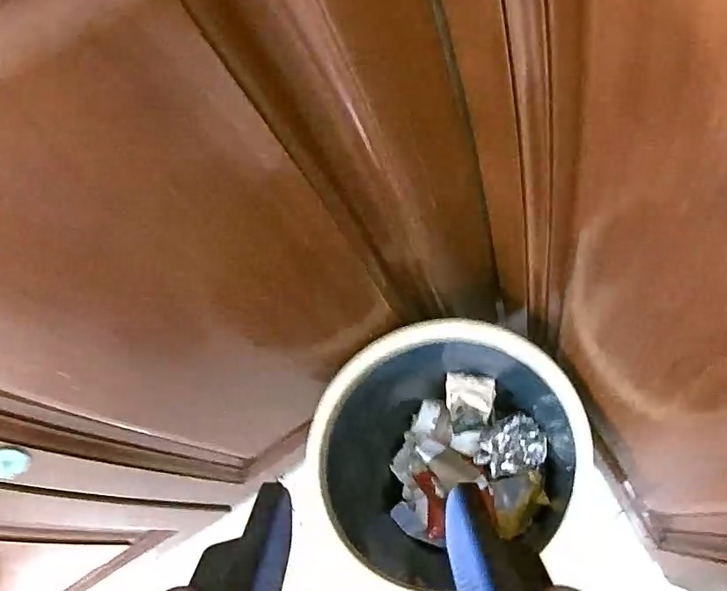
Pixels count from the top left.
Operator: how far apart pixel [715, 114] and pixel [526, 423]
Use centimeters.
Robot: 47.9 cm
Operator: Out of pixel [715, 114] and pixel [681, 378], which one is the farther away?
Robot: Pixel [681, 378]
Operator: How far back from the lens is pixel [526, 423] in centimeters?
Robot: 54.8 cm
